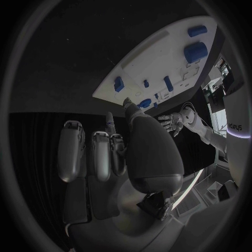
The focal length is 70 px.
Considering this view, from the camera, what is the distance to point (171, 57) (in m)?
0.112

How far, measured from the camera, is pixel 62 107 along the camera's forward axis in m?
0.183

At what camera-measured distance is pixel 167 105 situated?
1.735 feet

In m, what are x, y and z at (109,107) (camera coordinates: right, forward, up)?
(-0.064, 0.308, 0.062)

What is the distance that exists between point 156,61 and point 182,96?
47.2cm

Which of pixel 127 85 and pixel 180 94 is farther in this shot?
pixel 180 94

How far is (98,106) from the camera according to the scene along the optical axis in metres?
0.266

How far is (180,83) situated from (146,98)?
0.167m

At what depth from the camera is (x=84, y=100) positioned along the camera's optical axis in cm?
20.2

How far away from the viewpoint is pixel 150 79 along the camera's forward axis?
0.173 m

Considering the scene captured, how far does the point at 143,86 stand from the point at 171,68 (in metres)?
0.095

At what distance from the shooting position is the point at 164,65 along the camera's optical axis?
0.443ft

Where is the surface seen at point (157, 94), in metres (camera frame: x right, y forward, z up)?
(0.158, 0.299, 0.118)

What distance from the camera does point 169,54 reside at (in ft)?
0.347

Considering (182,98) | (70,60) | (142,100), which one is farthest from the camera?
(182,98)

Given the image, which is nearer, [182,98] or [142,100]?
[142,100]

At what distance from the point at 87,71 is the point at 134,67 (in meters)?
0.102
